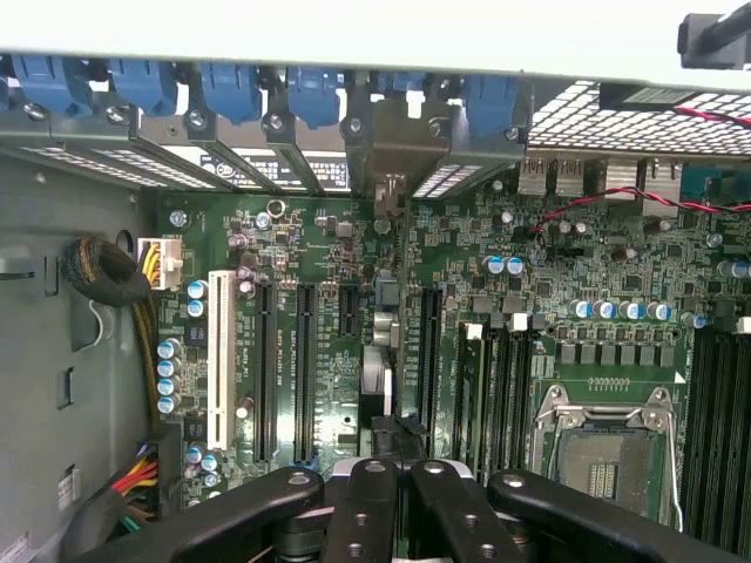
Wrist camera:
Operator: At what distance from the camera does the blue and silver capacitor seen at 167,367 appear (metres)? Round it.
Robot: The blue and silver capacitor seen at 167,367 sits about 0.22 meters away.
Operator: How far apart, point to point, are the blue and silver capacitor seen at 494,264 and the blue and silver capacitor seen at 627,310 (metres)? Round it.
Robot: My estimate is 0.07 meters.
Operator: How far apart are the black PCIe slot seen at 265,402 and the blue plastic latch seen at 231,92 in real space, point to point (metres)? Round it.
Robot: Roughly 0.17 meters in a straight line.
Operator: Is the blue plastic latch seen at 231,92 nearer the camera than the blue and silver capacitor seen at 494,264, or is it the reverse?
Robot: Looks like the blue plastic latch.
